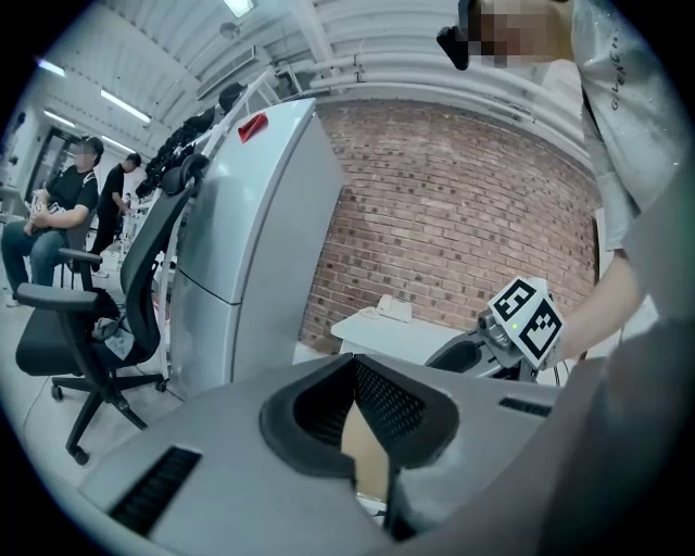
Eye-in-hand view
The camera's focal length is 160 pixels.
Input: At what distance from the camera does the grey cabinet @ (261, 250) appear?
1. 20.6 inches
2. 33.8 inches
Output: 1
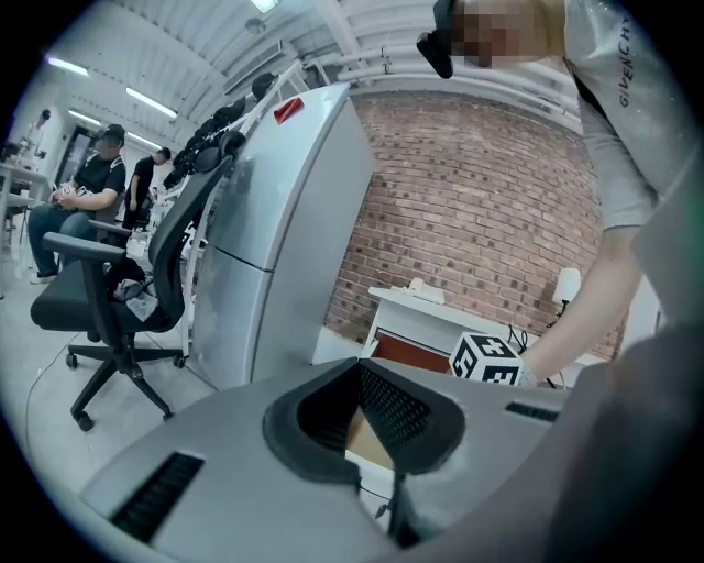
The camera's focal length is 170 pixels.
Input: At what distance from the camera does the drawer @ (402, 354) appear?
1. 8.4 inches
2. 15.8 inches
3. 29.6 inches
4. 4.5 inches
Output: 2
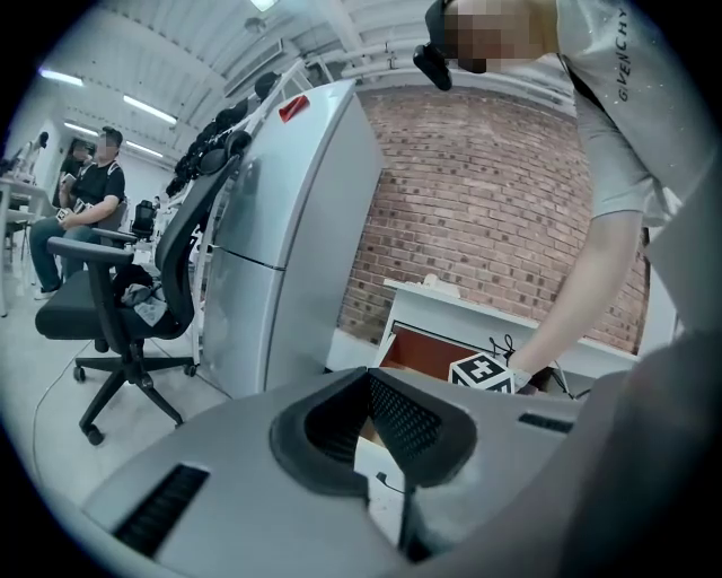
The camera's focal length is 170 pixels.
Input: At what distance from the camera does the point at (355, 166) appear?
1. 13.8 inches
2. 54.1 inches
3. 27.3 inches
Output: 3
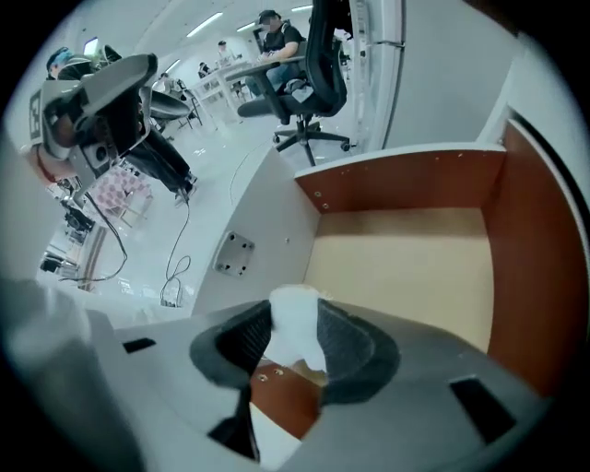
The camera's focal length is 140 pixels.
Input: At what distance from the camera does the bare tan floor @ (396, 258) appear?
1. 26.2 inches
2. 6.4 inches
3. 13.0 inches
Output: 2
